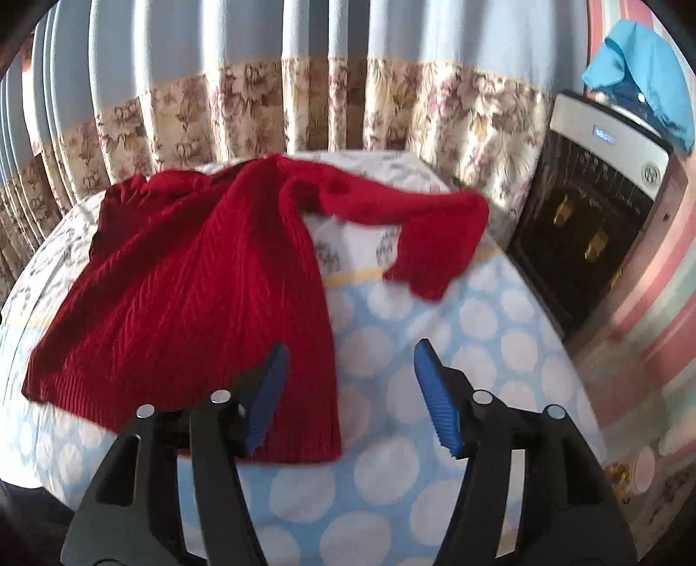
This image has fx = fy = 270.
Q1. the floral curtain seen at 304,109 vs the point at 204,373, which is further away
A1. the floral curtain seen at 304,109

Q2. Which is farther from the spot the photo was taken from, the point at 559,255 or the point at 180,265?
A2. the point at 559,255

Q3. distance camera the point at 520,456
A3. about 14.7 cm

